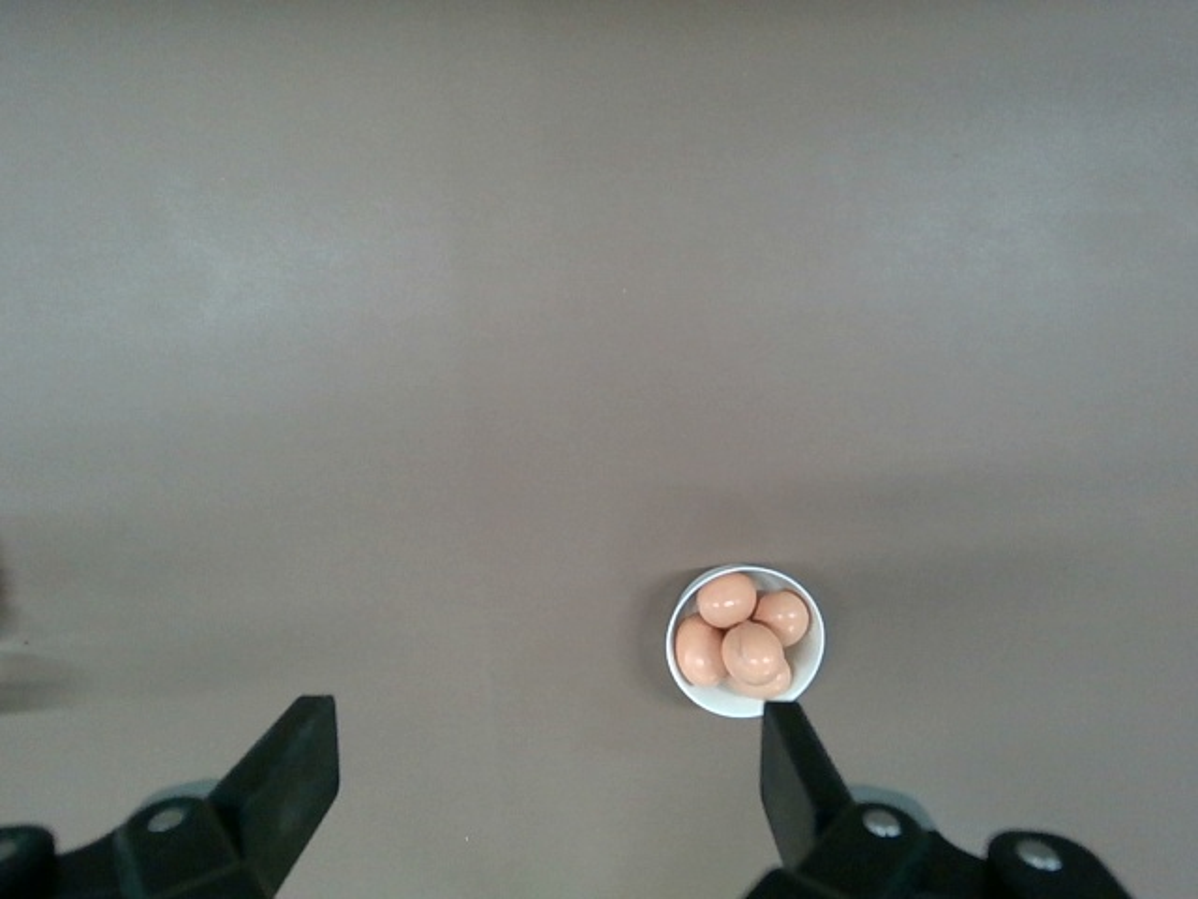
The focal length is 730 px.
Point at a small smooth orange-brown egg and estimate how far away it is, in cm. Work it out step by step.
Pixel: (697, 641)
Edge pixels: (694, 615), (704, 683)
Size in the image = √((704 − 694)² + (683 − 615)²) = 69 px
Real size ≈ 5.0 cm
Depth = focal length × real size / size in the image = 730 × 5.0 / 69 = 52.9 cm
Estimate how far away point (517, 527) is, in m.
0.566
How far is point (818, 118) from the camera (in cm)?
53.0
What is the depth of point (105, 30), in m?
0.513
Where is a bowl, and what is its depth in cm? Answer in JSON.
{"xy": [721, 701], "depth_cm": 54.2}
